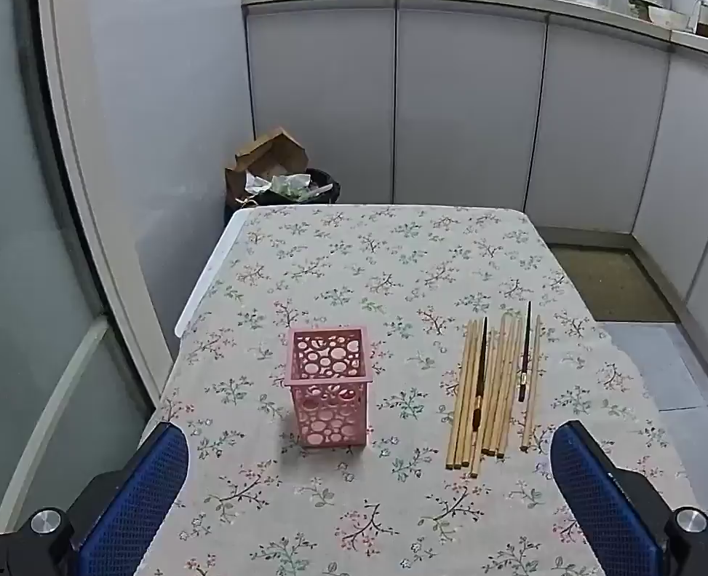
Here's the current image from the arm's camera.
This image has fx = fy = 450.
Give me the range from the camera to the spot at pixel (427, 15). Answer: 99.7 cm
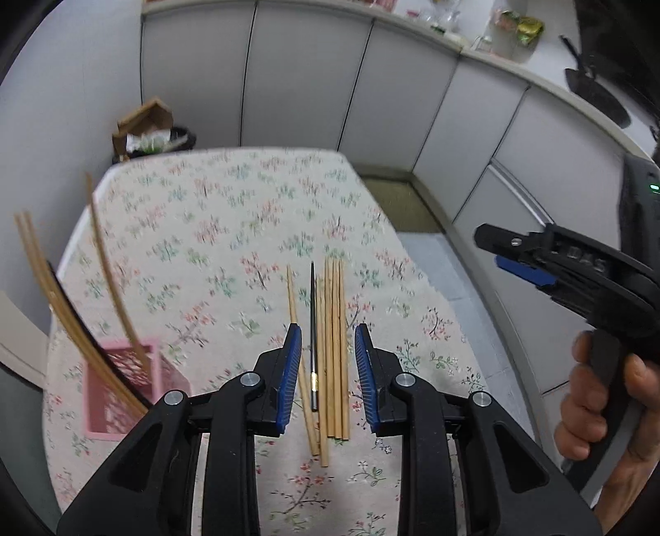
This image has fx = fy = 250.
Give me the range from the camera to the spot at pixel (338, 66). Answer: 69.3 cm
